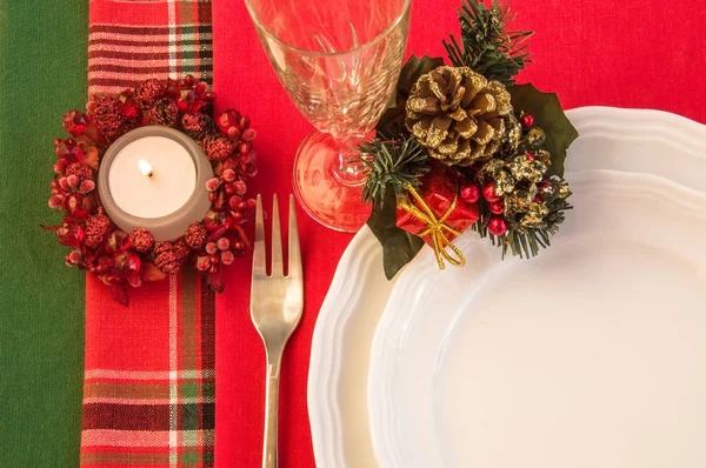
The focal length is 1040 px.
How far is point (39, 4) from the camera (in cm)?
52.1
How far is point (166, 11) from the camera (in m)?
0.507
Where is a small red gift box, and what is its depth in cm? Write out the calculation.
Location: (439, 206)
Endpoints: (401, 228), (458, 192)
Apparent span = √((458 − 401)² + (228 − 192)²) = 67 px
Real span ≈ 2.6 cm
Distance = focal length × real span ÷ apparent span = 1040 × 2.6 ÷ 67 = 40.4 cm
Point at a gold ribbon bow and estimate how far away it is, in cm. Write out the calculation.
Location: (435, 229)
Endpoints: (407, 185), (459, 266)
Apparent span = √((459 − 407)² + (266 − 185)²) = 96 px
Real span ≈ 3.8 cm
Distance = focal length × real span ÷ apparent span = 1040 × 3.8 ÷ 96 = 41.2 cm
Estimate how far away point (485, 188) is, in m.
0.401
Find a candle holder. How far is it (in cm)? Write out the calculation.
Location: (153, 186)
Endpoints: (80, 268), (226, 111)
Apparent span = √((226 − 80)² + (268 − 111)²) = 214 px
Real span ≈ 9.6 cm
Distance = focal length × real span ÷ apparent span = 1040 × 9.6 ÷ 214 = 46.7 cm
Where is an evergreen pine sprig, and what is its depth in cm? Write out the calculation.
Location: (524, 234)
Endpoints: (481, 236), (563, 221)
Apparent span = √((563 − 481)² + (236 − 221)²) = 83 px
Real span ≈ 3.3 cm
Distance = focal length × real span ÷ apparent span = 1040 × 3.3 ÷ 83 = 41.3 cm
